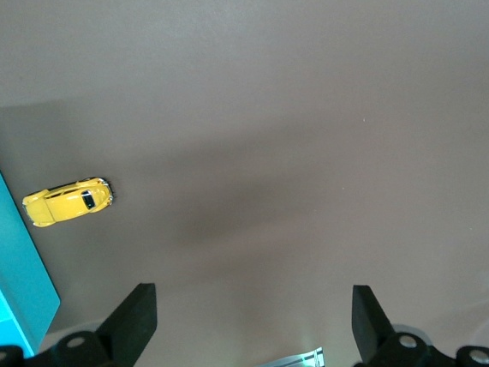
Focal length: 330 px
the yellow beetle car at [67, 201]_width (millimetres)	45
